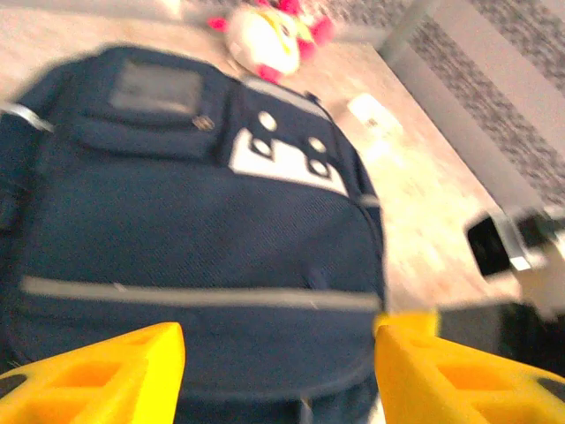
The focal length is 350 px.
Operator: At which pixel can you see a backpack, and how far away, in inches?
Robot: (194, 221), 10 inches
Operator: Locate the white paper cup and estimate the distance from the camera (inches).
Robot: I can't find the white paper cup in this picture.
